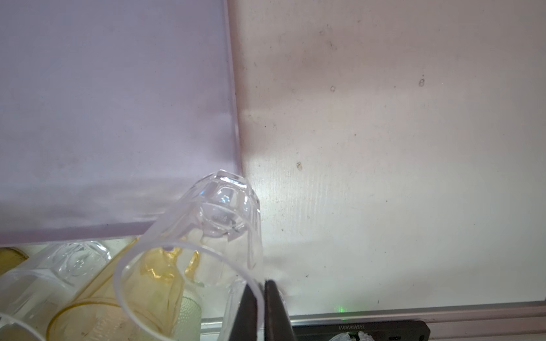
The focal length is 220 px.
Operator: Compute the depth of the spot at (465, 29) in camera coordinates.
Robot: About 18.9 cm from the camera.
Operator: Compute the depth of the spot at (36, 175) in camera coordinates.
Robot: About 18.7 cm from the camera.
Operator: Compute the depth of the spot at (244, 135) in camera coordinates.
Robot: About 19.7 cm from the camera.
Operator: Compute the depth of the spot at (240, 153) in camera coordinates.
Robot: About 20.0 cm from the camera.
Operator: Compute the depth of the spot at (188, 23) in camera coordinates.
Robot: About 16.3 cm from the camera.
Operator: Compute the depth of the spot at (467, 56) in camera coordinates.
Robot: About 19.6 cm from the camera.
